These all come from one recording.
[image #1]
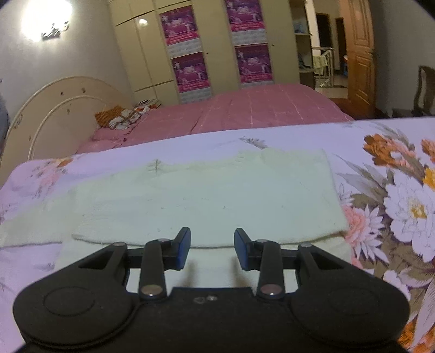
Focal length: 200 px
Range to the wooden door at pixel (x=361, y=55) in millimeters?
1868 mm
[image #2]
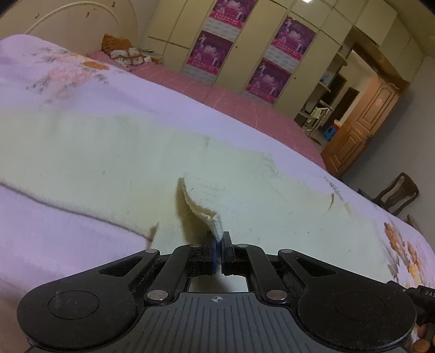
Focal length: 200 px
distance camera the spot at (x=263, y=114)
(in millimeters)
1530 mm
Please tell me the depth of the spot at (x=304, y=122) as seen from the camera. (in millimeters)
2881 mm
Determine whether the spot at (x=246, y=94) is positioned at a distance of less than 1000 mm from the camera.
no
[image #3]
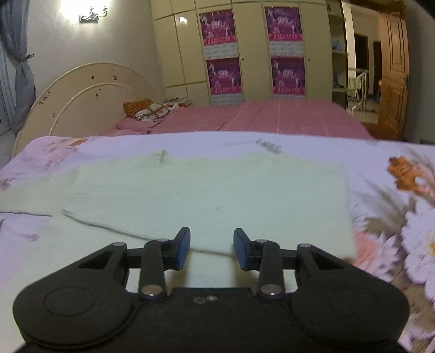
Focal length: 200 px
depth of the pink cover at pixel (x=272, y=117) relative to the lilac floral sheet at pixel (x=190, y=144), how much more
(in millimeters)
927 mm
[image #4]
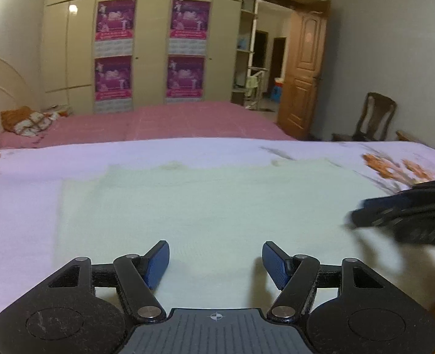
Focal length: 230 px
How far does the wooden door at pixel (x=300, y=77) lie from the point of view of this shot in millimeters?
2973 mm
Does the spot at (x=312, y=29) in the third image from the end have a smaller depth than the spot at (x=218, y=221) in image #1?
no
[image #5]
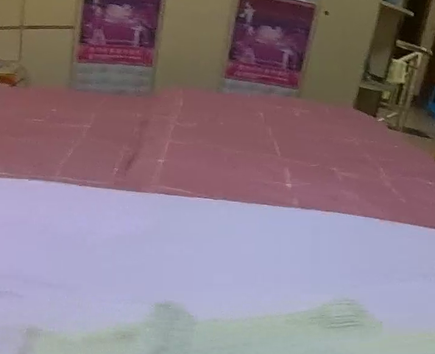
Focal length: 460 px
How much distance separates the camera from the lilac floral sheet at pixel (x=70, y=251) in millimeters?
188 mm
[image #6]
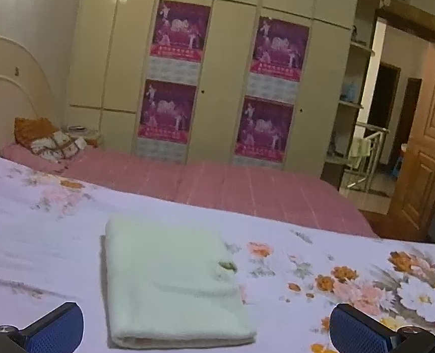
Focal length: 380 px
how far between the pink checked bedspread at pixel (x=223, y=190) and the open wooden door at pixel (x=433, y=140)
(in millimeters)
2470 mm
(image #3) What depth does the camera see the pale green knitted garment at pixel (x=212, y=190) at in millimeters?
249 mm
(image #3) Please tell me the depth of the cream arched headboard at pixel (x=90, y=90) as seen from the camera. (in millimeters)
1273 mm
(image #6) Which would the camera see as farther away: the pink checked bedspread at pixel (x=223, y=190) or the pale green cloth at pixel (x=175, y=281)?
the pink checked bedspread
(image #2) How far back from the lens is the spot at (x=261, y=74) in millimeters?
2101 mm
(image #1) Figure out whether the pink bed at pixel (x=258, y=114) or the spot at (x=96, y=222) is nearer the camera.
the spot at (x=96, y=222)
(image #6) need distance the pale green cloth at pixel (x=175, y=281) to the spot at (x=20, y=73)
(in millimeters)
1880 mm
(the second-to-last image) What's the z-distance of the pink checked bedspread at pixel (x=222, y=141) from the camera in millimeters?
1260 mm
